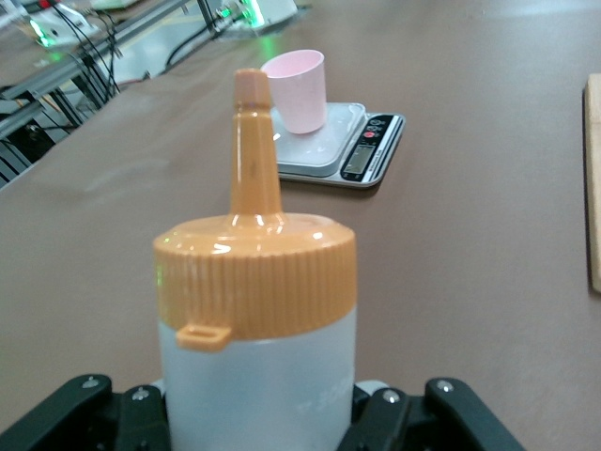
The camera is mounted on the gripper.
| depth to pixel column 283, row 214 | 9.8 cm |
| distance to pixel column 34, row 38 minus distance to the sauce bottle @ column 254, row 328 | 145.8 cm |
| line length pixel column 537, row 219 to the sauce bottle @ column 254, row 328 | 36.1 cm |
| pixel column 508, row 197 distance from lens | 37.5 cm |
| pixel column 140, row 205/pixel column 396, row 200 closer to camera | pixel column 396, row 200 |
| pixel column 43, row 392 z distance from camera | 34.5 cm |
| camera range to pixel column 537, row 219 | 34.8 cm |
